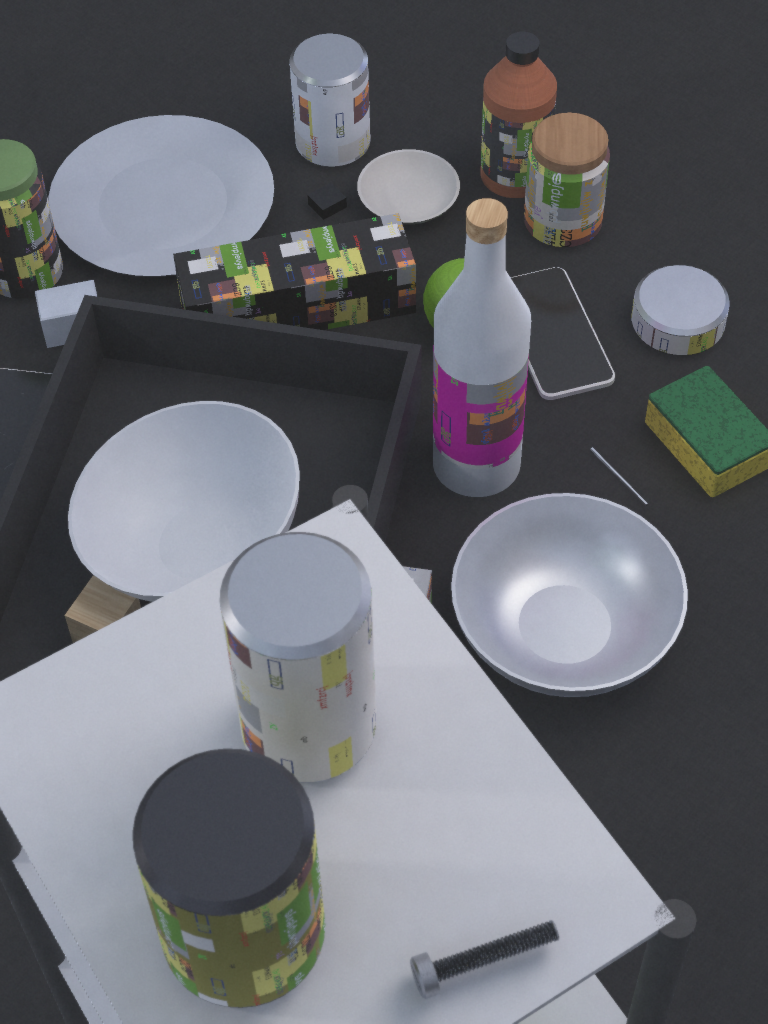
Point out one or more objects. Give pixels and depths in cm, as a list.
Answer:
- block (61,309): 163.2 cm

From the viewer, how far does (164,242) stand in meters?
1.726

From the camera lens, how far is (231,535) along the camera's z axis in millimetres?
1497

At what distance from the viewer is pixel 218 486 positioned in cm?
152.6

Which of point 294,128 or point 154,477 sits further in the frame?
point 294,128

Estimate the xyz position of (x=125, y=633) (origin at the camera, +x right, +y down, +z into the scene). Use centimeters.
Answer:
(-13.0, 6.1, 92.0)

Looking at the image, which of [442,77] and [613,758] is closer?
[613,758]

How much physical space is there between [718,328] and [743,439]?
136mm

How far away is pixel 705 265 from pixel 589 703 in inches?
19.14

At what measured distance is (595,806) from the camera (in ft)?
4.538

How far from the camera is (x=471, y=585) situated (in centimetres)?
146.6

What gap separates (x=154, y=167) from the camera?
1785mm

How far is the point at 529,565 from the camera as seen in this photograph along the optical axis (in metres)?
1.499

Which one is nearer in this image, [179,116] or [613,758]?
[613,758]

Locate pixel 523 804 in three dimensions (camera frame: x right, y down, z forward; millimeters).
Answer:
(66, 138, 861)

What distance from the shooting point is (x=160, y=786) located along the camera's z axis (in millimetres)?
748

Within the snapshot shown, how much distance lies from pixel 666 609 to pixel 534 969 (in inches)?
26.23

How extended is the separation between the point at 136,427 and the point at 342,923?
750 mm
